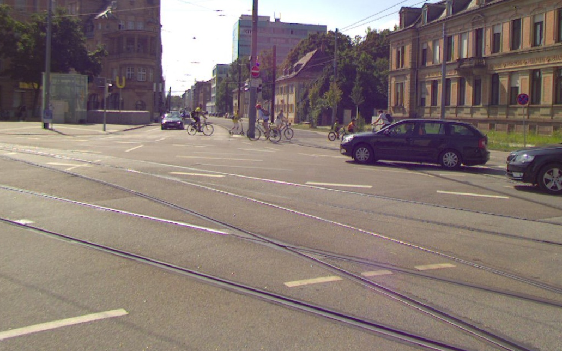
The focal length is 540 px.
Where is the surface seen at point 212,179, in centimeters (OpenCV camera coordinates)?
(-146, 8, 1168)

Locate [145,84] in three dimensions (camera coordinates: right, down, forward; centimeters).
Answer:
(-1920, -1241, 7587)

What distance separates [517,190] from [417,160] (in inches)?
198

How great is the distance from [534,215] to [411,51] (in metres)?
53.2

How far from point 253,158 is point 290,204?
24.6 feet

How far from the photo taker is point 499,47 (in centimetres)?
4544

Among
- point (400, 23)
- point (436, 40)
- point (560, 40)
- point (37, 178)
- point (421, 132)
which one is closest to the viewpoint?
point (37, 178)

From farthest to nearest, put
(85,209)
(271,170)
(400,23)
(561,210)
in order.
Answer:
1. (400,23)
2. (271,170)
3. (561,210)
4. (85,209)

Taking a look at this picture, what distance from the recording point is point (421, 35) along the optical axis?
57.8 metres

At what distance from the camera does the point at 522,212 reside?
8.66m

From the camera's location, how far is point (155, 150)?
1874 cm

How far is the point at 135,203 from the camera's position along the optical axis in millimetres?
8419

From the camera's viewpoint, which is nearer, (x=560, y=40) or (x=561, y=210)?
(x=561, y=210)

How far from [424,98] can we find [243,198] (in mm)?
52644

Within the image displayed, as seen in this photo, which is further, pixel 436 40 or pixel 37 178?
pixel 436 40

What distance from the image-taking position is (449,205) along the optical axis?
29.6 ft

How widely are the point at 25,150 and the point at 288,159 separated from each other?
8.85m

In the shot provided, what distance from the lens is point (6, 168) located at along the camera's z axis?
504 inches

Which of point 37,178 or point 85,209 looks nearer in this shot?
point 85,209

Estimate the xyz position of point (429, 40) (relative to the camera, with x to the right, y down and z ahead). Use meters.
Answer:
(15.79, -13.76, 56.32)

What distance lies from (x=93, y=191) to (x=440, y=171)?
9000 millimetres

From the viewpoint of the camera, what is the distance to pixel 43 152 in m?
17.1

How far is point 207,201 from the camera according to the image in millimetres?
8805
